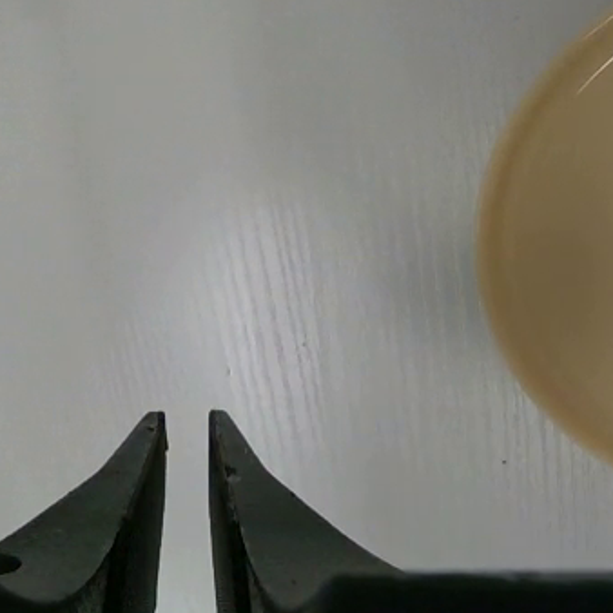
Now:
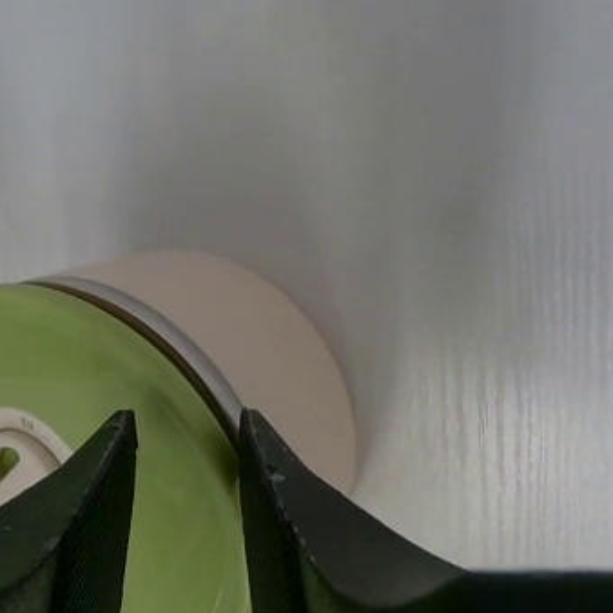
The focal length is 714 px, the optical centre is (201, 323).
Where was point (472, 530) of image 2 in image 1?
out of view
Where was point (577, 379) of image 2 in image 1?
out of view
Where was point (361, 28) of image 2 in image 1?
out of view
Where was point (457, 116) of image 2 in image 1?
out of view
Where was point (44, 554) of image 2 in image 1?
on the gripper
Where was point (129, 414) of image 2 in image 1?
on the gripper
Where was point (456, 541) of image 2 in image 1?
out of view
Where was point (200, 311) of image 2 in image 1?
out of view
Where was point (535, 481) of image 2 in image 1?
out of view
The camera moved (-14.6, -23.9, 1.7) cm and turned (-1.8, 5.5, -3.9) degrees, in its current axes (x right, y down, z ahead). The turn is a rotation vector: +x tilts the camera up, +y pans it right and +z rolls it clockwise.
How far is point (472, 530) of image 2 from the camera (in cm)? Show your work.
In image 1: out of view, so can't triangulate
Depth ≈ 20.0 cm
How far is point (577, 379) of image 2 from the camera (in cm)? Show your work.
In image 1: out of view, so can't triangulate
Depth ≈ 17.6 cm
